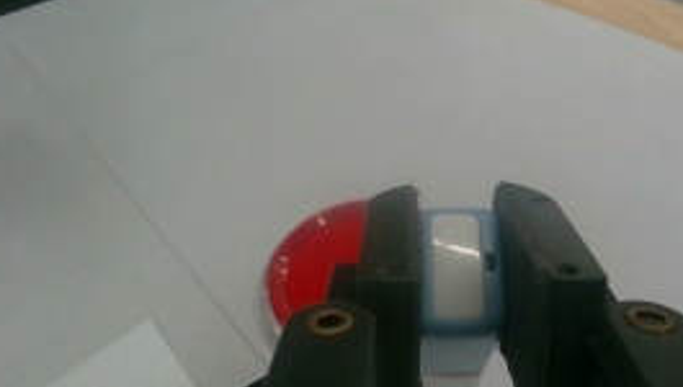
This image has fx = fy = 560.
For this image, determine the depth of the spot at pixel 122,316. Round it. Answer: 24 centimetres.
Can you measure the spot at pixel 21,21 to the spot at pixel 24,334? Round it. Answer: 31 centimetres.
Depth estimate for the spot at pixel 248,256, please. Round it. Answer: 25 centimetres.
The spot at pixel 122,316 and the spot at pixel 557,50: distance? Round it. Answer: 28 centimetres.
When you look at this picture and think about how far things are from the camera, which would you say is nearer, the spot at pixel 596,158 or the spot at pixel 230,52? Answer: The spot at pixel 596,158.
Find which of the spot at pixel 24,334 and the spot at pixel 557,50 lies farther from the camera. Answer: The spot at pixel 557,50.
